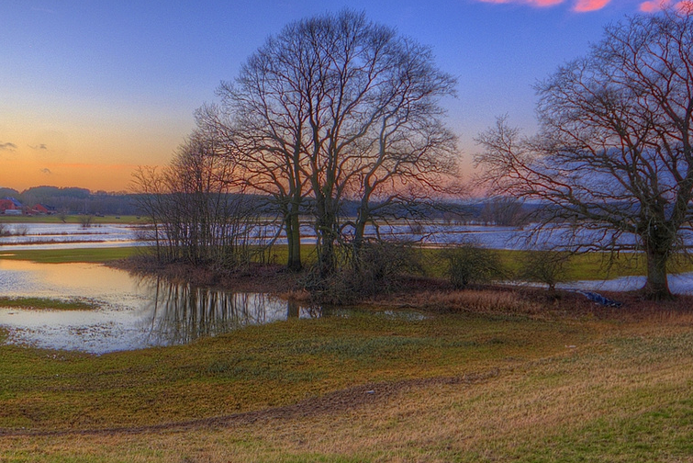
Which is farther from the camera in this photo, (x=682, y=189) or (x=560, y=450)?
(x=682, y=189)

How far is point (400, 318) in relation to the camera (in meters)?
29.1

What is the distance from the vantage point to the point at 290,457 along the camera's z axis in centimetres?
950

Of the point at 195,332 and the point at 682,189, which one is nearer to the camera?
the point at 195,332

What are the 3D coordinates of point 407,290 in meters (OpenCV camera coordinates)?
(3.09, 3.68, 35.73)

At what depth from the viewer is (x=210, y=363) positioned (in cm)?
1773

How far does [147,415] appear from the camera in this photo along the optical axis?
1242cm

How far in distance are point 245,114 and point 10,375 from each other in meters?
27.3

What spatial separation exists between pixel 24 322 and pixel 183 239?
26560 mm

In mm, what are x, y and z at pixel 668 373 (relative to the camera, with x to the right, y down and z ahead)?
(6834, 3300, 14746)

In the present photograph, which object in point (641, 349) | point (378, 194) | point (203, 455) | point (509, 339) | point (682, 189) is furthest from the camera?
point (378, 194)

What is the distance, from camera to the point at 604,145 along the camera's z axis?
31847 millimetres

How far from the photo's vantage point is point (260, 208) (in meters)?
39.7

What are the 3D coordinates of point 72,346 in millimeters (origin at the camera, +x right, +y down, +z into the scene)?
(-9984, 4190, 19094)

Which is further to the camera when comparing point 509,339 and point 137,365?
point 509,339

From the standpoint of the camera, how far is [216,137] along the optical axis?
39.2 metres

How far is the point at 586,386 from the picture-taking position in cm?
1408

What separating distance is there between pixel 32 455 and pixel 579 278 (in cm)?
4159

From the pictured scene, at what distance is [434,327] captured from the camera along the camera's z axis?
1035 inches

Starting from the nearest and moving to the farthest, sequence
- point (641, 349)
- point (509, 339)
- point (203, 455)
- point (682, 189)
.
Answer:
point (203, 455) → point (641, 349) → point (509, 339) → point (682, 189)

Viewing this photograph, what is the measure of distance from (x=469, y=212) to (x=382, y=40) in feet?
40.0

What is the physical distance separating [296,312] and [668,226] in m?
17.2

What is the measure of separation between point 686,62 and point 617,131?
145 inches
